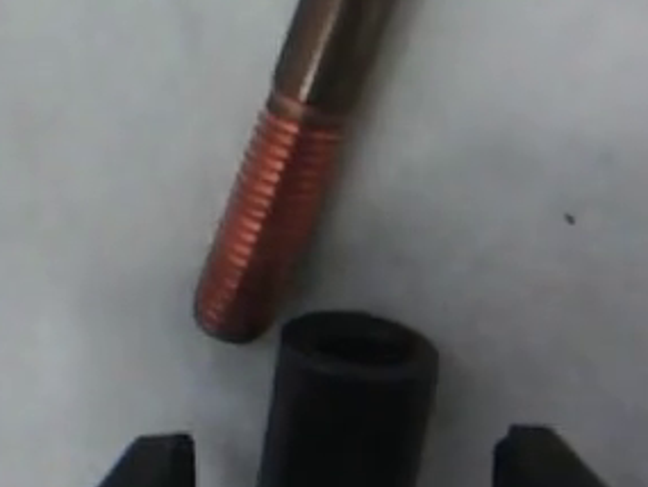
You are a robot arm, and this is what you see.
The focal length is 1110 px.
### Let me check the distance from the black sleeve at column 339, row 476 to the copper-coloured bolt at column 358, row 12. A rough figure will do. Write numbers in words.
Five centimetres

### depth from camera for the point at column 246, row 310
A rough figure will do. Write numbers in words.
Thirteen centimetres

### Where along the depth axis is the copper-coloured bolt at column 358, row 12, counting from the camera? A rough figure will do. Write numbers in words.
Twelve centimetres

